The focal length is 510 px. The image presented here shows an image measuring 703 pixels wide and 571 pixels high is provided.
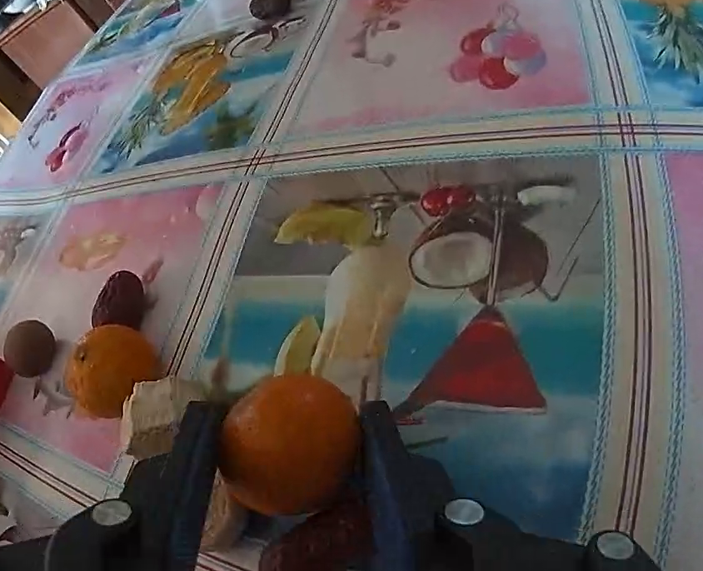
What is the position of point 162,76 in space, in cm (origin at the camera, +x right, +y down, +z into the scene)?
(-11.9, -13.6, 29.6)

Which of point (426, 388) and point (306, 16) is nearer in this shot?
point (426, 388)

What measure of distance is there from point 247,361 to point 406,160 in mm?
84

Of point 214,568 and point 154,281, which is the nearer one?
point 214,568

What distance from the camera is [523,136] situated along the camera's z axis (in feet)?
0.506

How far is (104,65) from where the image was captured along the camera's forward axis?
35.4 cm

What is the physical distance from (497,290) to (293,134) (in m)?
0.112

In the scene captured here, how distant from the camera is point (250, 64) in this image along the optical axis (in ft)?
0.829

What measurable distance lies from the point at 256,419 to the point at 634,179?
120 millimetres

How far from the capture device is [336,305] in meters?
0.149

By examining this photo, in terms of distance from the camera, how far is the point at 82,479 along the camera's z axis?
15.0 cm

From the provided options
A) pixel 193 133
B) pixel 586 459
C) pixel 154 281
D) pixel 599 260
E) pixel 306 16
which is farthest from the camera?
pixel 306 16

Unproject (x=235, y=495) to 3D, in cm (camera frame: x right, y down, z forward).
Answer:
(-2.6, 4.9, 11.0)

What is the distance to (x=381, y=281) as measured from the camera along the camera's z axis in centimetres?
14.7

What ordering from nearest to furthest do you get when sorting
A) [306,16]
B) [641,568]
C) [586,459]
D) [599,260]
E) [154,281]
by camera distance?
[641,568], [586,459], [599,260], [154,281], [306,16]

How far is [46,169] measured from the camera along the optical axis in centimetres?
29.8

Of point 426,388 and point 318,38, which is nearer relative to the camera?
point 426,388

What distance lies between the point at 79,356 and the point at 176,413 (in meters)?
0.043

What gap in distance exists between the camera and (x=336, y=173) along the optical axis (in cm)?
17.8

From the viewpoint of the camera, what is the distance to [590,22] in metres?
0.171

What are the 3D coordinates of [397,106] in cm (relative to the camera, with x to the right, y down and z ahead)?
(1.8, -6.7, 18.5)

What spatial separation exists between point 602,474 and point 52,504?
0.569ft

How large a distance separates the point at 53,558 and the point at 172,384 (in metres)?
0.076
